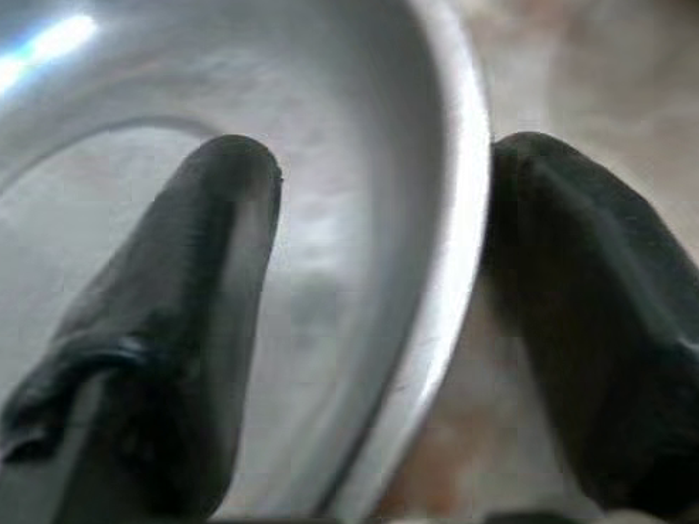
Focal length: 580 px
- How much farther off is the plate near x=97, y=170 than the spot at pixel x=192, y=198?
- Looks like 8 cm.
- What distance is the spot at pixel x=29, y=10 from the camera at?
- Looks like 15 cm.
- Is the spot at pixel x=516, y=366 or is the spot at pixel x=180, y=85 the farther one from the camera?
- The spot at pixel x=180, y=85 sits farther back.
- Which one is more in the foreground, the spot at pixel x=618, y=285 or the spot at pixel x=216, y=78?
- I'd say the spot at pixel x=618, y=285.
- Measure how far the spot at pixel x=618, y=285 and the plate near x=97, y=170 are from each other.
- It's about 13 cm.
